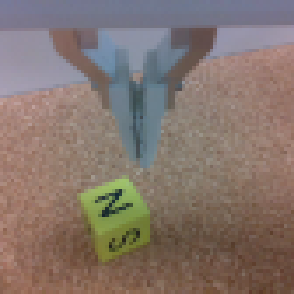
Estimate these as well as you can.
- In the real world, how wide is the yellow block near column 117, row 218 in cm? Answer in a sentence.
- From the image, the width of the yellow block near column 117, row 218 is estimated at 3.4 centimetres.
